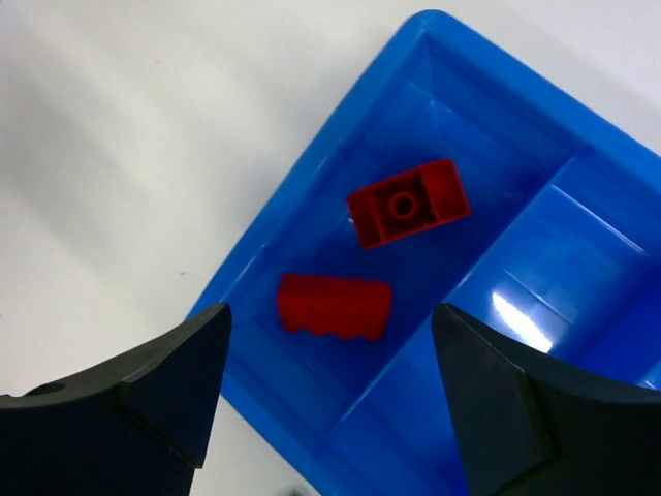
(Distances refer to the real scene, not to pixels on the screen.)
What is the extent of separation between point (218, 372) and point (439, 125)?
19.0 centimetres

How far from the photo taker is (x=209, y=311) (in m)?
0.132

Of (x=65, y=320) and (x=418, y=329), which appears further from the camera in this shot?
(x=65, y=320)

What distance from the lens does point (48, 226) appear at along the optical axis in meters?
0.327

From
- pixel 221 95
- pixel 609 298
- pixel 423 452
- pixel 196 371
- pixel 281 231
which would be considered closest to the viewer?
pixel 196 371

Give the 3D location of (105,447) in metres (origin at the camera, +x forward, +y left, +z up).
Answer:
(0.069, 0.040, -0.033)

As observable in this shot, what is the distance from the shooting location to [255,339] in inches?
9.57

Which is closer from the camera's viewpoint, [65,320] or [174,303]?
[174,303]

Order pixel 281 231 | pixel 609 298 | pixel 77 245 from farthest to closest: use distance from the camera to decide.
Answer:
pixel 77 245 > pixel 609 298 > pixel 281 231

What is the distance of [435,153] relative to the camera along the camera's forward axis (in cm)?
24.6

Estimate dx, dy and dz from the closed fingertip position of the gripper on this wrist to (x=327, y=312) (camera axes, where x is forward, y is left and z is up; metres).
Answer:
(0.083, 0.003, -0.012)

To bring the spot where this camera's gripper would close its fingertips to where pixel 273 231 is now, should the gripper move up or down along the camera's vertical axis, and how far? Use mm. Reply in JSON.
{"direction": "up", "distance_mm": 31}

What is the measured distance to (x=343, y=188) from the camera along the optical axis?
23.2cm

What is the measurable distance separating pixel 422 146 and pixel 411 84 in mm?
55

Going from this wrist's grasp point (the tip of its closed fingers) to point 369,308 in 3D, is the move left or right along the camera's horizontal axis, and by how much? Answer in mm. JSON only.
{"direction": "right", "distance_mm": 20}

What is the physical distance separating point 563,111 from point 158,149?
0.263m

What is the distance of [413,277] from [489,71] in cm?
12.5

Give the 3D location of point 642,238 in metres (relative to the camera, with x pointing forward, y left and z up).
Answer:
(0.203, -0.154, 0.007)

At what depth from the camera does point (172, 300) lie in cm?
29.8

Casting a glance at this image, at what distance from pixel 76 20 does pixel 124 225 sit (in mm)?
167

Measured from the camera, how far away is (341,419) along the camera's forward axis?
0.748 feet

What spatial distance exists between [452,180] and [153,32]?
0.248 meters

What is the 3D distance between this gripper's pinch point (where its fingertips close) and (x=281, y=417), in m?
0.083

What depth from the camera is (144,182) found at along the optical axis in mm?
302

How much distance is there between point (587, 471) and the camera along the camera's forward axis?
0.061 metres

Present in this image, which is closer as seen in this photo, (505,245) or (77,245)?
(505,245)

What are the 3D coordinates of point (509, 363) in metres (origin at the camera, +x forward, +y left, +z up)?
(0.088, -0.037, -0.024)
